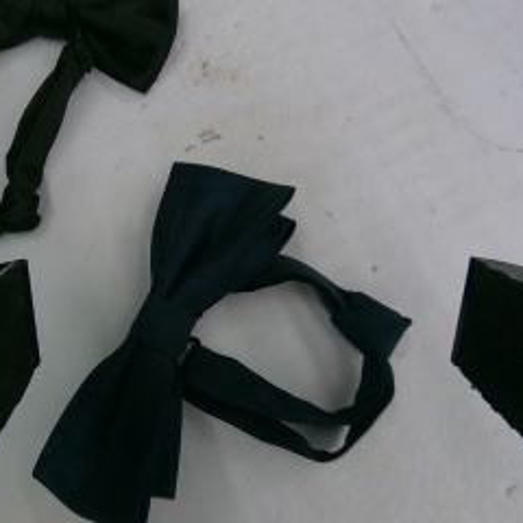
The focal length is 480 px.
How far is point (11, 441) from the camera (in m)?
0.160
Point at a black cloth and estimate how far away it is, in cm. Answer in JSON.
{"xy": [105, 467], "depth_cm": 14.1}
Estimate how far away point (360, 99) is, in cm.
20.1
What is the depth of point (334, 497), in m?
0.157
